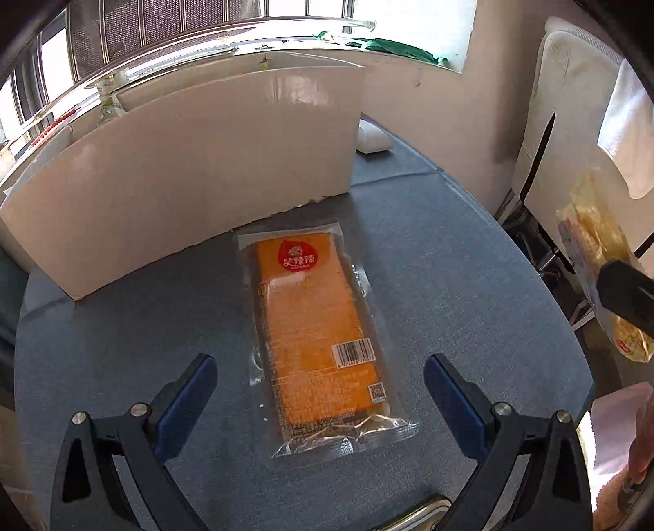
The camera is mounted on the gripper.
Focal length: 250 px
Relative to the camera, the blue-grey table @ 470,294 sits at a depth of 6.8 inches.
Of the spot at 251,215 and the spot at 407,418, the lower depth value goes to the spot at 407,418.
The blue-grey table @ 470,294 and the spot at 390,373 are 3.7 inches apart.
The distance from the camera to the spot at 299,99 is 5.0 inches.
